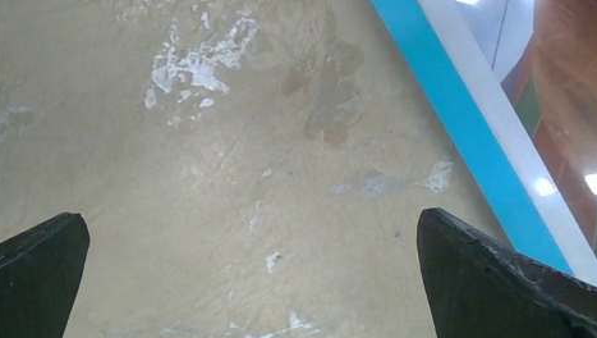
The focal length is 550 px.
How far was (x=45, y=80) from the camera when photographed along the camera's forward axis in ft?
1.024

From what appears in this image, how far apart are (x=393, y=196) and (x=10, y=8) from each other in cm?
24.6

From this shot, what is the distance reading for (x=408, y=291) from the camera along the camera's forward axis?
321 mm

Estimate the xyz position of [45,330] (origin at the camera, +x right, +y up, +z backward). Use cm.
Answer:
(-5.6, -3.6, -12.2)

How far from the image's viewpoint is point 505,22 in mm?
294

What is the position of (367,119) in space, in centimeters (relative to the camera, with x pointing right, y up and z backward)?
(3.8, 2.8, -30.7)

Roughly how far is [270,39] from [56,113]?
0.132 m

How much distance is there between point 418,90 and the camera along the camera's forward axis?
0.303 m

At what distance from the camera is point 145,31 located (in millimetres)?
306

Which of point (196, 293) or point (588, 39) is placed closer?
point (588, 39)

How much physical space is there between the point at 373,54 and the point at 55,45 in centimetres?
18.3

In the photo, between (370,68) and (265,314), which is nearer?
(370,68)

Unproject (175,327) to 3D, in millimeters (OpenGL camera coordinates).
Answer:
(-73, -93, -331)

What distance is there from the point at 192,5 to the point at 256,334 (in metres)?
0.194

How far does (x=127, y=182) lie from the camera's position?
1.047ft

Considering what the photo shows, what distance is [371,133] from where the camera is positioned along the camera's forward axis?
309mm

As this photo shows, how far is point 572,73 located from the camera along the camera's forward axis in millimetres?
298

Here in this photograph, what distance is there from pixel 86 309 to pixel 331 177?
16.7cm

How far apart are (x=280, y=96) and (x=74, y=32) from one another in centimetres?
12.5

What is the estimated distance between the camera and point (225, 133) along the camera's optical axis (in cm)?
31.2
